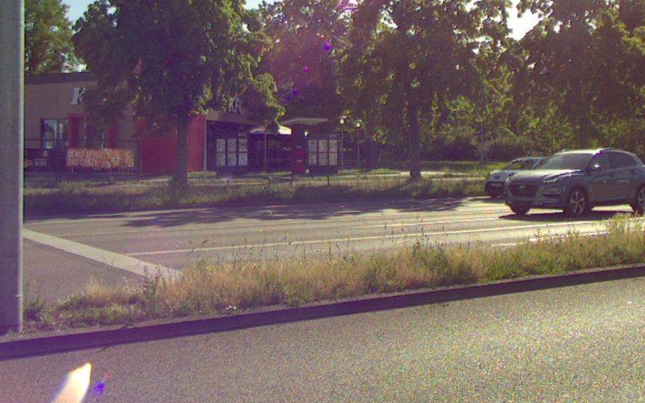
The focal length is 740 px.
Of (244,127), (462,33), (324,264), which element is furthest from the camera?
(244,127)

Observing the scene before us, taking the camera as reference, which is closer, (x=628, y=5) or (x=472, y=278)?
(x=472, y=278)

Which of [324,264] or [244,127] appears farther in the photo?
[244,127]

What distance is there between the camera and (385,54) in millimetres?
32454

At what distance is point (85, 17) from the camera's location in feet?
86.3

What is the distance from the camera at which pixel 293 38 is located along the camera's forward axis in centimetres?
6453

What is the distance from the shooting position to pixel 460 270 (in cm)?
770

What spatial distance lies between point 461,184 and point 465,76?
4.55 metres

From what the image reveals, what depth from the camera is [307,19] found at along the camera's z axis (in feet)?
205

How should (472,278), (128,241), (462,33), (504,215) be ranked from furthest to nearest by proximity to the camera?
(462,33) → (504,215) → (128,241) → (472,278)

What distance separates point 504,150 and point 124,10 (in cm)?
4663

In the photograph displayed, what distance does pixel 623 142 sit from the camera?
216 ft

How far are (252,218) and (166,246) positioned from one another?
206 inches

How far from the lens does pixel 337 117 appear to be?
61.8 metres

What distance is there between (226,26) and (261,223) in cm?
1299

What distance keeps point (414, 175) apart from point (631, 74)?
14.0 meters

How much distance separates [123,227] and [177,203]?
807cm

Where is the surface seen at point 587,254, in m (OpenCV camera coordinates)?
(3.05, 0.56, 8.96)

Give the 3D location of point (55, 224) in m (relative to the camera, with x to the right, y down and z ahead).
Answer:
(-5.52, 0.46, 14.92)

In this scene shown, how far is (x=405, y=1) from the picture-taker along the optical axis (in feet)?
111

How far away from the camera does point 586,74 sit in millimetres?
38894

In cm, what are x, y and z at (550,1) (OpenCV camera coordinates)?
(1250, -1066, 4124)

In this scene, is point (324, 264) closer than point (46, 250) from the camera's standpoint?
Yes
